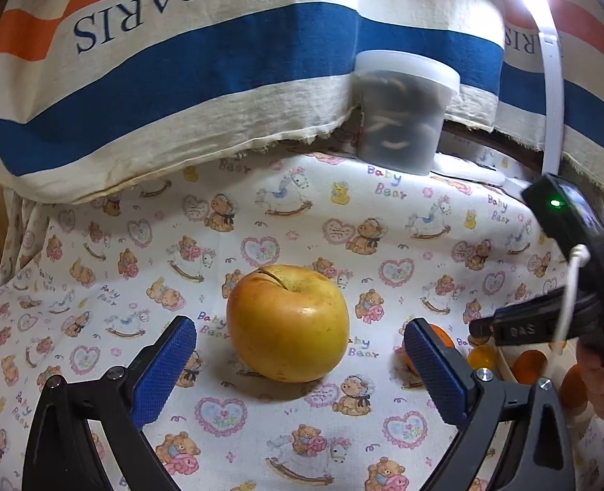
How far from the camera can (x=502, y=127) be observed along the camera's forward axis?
26.2 cm

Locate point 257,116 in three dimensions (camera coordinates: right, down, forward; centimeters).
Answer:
(-3.1, -9.1, 16.2)

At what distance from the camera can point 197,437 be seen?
4.81 inches

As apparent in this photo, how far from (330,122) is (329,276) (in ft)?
0.46

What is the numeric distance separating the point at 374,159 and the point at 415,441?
0.778 ft

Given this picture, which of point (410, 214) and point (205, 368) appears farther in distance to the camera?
point (410, 214)

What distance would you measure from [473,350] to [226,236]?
10.30 inches

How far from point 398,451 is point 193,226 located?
256mm

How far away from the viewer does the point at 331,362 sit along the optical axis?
0.518 feet

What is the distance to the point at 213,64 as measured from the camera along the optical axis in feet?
0.46

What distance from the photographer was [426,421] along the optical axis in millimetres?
145

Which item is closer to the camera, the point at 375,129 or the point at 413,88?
the point at 413,88

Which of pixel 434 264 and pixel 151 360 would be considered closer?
pixel 151 360

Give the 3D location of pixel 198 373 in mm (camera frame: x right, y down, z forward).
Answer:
(-80, 99, 170)

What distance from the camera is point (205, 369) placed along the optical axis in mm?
175

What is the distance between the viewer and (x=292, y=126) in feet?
0.58

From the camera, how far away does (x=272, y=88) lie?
6.03 inches

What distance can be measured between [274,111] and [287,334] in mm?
149

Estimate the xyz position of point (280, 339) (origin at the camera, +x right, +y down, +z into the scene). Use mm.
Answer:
(-12, 56, 143)

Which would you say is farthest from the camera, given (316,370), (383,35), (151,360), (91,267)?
(91,267)

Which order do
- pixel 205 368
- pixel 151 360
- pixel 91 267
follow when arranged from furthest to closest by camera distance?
1. pixel 91 267
2. pixel 205 368
3. pixel 151 360

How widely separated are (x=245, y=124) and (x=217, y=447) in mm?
219

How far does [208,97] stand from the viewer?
15.1cm
